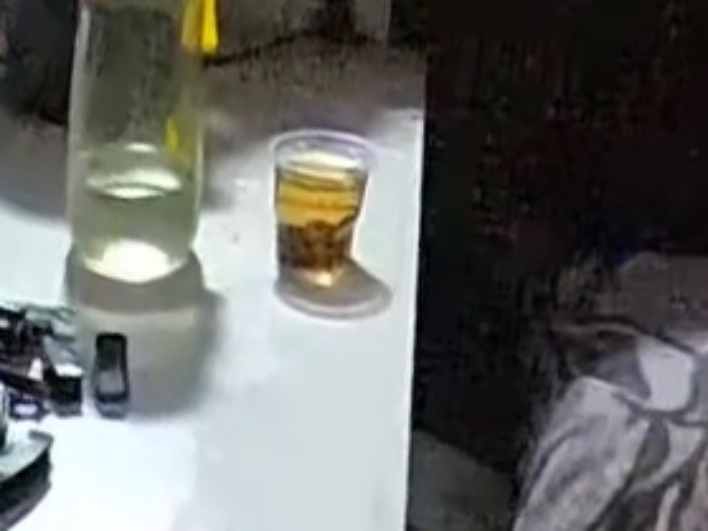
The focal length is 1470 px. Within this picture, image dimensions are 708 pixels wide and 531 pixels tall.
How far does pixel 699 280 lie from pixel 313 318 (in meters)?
0.429

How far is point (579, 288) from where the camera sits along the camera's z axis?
45.94 inches

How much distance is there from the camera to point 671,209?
3.634 ft

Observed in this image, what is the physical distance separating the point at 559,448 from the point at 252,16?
1.594 ft

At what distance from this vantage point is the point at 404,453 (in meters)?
0.725

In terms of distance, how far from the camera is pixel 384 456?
0.716 metres

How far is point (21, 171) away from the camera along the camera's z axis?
1034 mm

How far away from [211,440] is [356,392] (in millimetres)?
102

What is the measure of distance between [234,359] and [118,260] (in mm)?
118

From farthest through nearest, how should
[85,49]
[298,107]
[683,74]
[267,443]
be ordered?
[298,107]
[683,74]
[85,49]
[267,443]

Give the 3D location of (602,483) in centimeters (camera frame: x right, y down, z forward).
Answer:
(17.5, 15.6, 107.9)

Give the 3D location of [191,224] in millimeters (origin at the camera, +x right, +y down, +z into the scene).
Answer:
(-96, -24, 867)

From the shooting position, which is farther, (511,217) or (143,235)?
(511,217)

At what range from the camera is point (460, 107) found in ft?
3.327

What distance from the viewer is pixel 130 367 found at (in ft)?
2.434

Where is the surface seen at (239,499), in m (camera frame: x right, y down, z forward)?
(-0.052, 0.106, 0.668)

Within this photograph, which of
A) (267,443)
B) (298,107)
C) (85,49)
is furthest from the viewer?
(298,107)

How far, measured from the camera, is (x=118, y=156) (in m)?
0.837

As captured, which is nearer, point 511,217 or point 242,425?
point 242,425

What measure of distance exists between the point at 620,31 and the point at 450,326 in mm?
382

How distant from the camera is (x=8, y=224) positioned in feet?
3.010

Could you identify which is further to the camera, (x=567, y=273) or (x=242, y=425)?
(x=567, y=273)

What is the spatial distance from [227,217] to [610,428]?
339 millimetres
